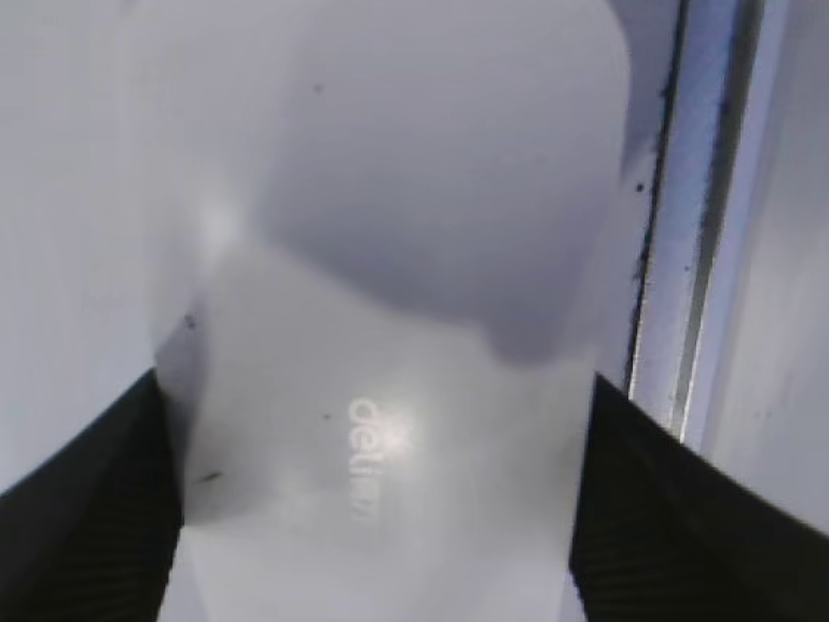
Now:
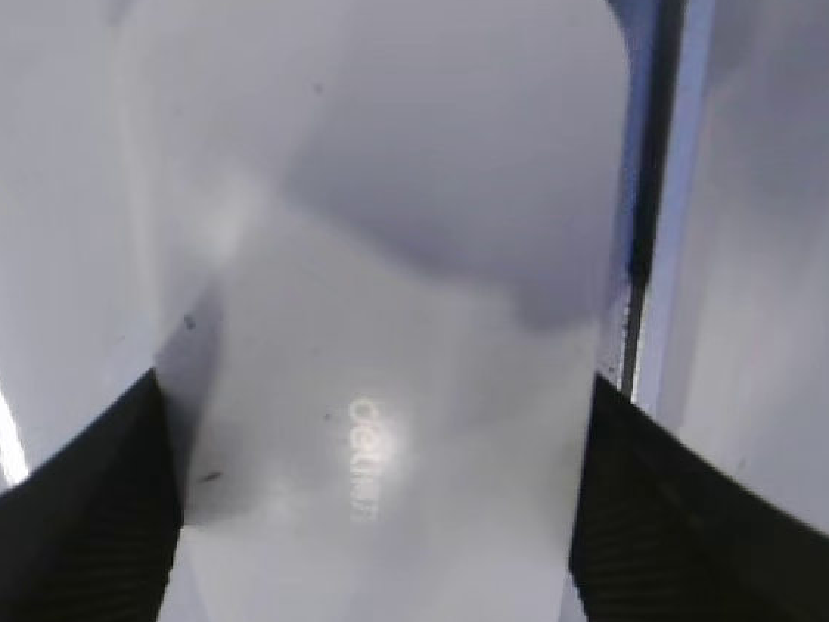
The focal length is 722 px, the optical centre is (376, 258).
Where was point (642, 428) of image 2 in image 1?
on the gripper
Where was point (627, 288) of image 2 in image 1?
[704, 194]
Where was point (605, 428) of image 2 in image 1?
on the gripper
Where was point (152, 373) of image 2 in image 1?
on the gripper
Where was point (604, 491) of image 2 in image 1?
on the gripper
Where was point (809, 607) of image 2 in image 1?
on the gripper
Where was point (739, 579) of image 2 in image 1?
on the gripper
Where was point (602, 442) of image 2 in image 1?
on the gripper
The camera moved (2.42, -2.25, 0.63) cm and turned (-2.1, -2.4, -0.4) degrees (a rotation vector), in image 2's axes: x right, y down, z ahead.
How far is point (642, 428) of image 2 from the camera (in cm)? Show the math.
Match in image 1: it moves with the camera, so can't triangulate
Estimated depth ~ 9.4 cm
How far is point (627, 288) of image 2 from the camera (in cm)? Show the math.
Match in image 1: (704, 194)
Lens distortion: small
Without the rotation = (704, 194) rotated by (2.1, 2.4, 0.4) degrees = (743, 168)
Disparity in y = 168 - 288 = -120 px
Pixels from centre = 168 - 258 = -90 px
Depth = (focal length * move down - pixels from centre * move ahead) / disparity = (722 * (-2.25) - (-90) * 0.63) / (-120) = (-1624.5 - (-56.7)) / (-120) = -1567.8 / (-120) = 13.1 cm
